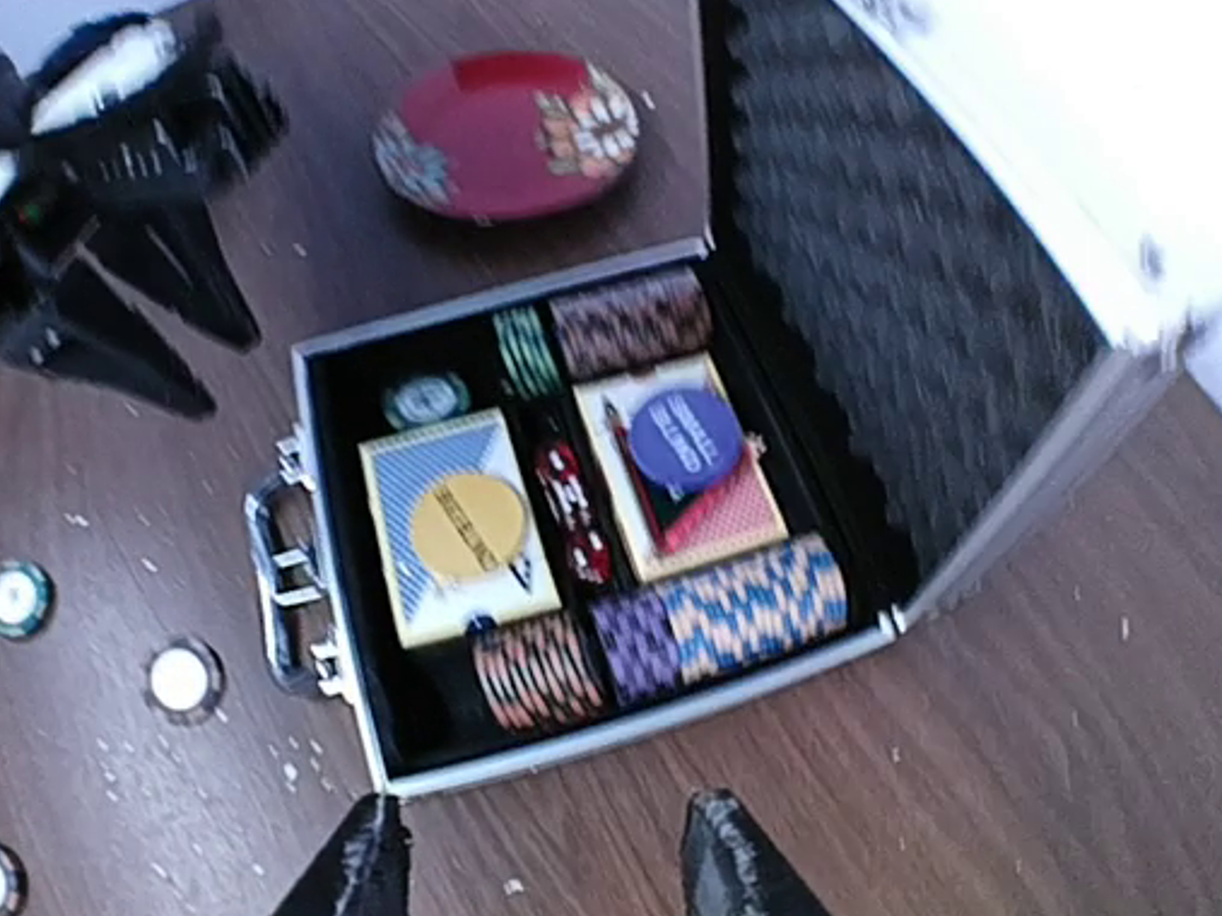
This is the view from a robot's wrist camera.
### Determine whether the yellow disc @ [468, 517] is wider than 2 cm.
Yes

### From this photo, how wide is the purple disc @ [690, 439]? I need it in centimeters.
The width across the purple disc @ [690, 439] works out to 4.7 cm.

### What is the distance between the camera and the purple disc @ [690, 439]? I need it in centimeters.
The purple disc @ [690, 439] appears at a camera distance of 32.8 cm.

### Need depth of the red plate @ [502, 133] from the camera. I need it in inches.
From where the picture was taken, the red plate @ [502, 133] is about 18.9 in away.

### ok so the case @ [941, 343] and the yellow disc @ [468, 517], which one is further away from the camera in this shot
Comparing how far the case @ [941, 343] and the yellow disc @ [468, 517] are from the camera, the farther is the yellow disc.

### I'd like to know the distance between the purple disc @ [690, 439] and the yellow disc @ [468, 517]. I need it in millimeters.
The real-world distance between the purple disc @ [690, 439] and the yellow disc @ [468, 517] is approximately 95 mm.

